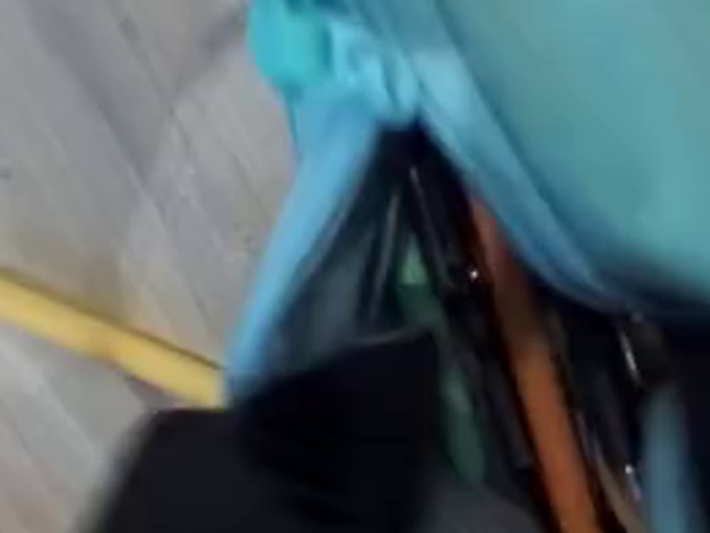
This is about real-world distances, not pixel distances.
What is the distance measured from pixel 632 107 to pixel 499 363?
0.242ft

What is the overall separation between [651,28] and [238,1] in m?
0.103

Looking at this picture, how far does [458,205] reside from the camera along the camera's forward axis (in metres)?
0.221

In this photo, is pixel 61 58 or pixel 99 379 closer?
pixel 61 58

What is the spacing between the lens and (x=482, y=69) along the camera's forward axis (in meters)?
0.183

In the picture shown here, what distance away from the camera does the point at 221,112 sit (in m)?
0.256

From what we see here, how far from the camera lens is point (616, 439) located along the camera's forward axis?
0.226 metres

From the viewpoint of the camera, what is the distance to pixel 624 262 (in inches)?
7.29

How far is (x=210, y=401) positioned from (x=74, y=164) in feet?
0.227

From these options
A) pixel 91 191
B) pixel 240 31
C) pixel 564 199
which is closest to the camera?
pixel 564 199

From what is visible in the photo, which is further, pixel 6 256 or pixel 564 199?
pixel 6 256

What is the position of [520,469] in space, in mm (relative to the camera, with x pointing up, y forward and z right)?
(-50, 240, 40)

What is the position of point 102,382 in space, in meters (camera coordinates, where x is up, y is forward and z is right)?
(-0.031, 0.287, -0.066)

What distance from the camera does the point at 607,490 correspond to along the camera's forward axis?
23.3 centimetres

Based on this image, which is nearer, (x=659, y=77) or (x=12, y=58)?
(x=659, y=77)

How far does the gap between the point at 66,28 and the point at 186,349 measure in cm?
8.6

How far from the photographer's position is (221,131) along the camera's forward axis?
0.846ft

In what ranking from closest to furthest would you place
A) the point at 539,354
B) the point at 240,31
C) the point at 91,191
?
the point at 539,354 → the point at 240,31 → the point at 91,191

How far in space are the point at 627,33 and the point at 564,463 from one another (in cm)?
10.3

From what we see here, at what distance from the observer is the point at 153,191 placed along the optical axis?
0.875 ft

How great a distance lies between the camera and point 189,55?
0.831ft

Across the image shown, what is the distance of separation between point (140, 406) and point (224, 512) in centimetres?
15.4

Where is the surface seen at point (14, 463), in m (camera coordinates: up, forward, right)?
(-0.055, 0.301, -0.093)
